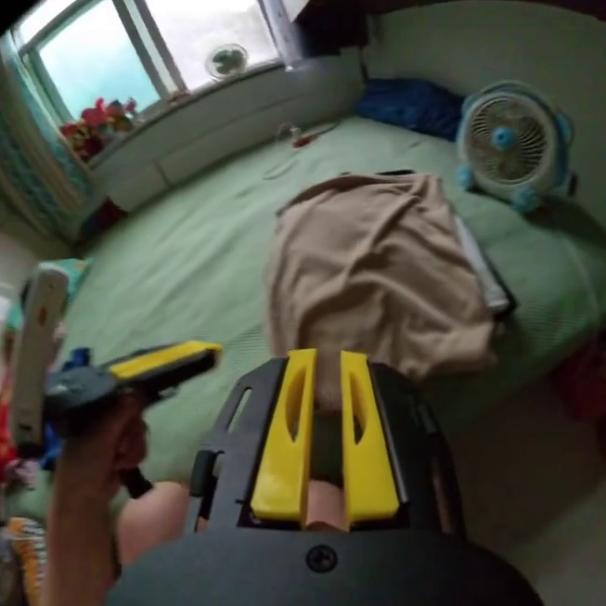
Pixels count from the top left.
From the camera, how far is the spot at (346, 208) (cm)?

I'd say 37.0 centimeters.

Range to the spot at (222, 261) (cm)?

About 70.3 centimeters.

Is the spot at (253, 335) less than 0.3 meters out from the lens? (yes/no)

no

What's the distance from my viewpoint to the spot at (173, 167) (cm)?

153.4 centimeters from the camera.

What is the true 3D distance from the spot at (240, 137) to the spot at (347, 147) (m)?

About 0.877 meters apart.

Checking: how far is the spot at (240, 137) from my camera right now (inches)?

Somewhere near 60.5 inches.

